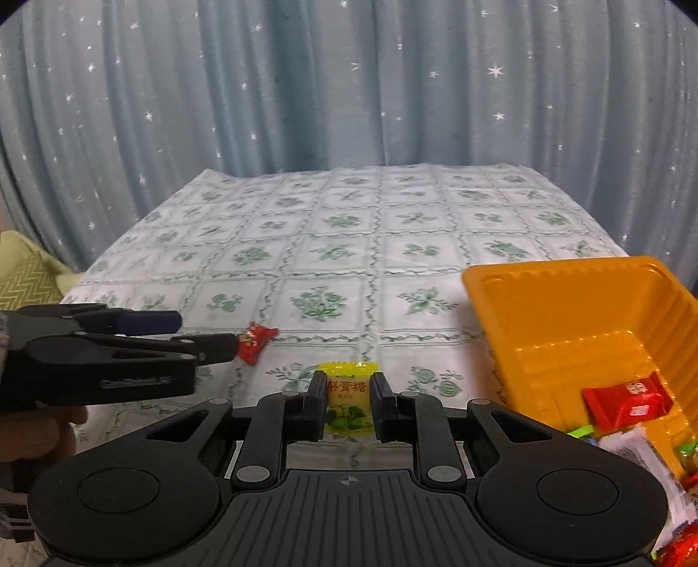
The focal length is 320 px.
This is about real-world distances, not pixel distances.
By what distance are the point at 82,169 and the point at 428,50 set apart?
3.520 feet

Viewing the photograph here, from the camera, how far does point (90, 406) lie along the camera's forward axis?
0.747ft

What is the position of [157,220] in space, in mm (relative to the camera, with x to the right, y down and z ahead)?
(-375, -161, 554)

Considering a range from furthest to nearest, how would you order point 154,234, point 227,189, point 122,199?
point 122,199 > point 227,189 > point 154,234

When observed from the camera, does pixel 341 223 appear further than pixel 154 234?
No

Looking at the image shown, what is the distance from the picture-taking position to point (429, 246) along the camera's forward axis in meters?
0.36

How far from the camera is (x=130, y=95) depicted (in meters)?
0.59

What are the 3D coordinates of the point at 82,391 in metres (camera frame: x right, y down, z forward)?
(-0.109, 0.037, 0.098)

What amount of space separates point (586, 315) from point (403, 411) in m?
0.22

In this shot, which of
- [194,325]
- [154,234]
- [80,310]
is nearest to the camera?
[80,310]

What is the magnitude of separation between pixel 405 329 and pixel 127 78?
2.989 ft

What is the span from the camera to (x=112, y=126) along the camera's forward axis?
62.3 centimetres

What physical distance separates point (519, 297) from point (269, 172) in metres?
0.70

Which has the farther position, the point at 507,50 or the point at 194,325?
the point at 507,50

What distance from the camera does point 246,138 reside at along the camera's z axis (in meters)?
0.68

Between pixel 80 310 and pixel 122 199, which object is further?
pixel 122 199

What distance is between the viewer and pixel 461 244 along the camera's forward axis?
0.36 m

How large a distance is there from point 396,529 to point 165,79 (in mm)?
905

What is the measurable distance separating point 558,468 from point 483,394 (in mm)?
170

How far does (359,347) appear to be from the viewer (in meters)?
0.26

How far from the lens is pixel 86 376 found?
100 millimetres

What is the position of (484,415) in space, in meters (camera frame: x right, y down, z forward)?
(0.037, 0.030, 0.078)

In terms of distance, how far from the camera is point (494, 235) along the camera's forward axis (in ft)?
1.22
